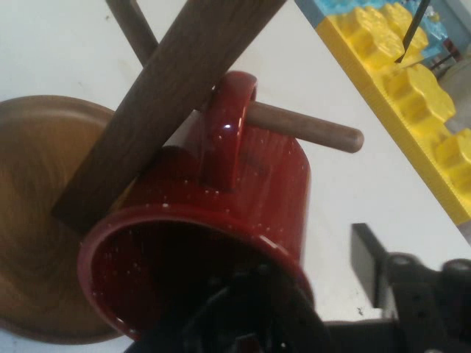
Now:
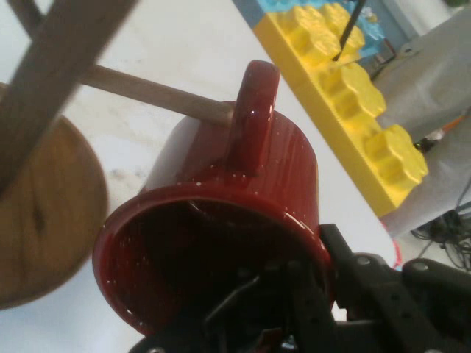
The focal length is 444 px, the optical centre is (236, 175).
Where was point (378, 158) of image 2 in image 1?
[449, 165]
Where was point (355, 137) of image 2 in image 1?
[424, 143]
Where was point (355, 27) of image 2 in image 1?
[418, 27]
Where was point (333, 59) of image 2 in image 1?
[396, 61]
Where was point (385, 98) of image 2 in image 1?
[454, 100]
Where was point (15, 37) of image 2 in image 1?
[97, 51]
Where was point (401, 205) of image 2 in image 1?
out of view
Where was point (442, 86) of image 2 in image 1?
out of view
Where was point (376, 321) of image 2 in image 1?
on the gripper
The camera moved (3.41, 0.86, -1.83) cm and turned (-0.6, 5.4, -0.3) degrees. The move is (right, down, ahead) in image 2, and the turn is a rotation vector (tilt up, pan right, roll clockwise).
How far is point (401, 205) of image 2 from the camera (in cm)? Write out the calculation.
Same point in image 1: out of view, so can't triangulate
Depth ≈ 110.5 cm
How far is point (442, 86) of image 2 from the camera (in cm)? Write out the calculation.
Same point in image 1: out of view, so can't triangulate
Depth ≈ 105.7 cm
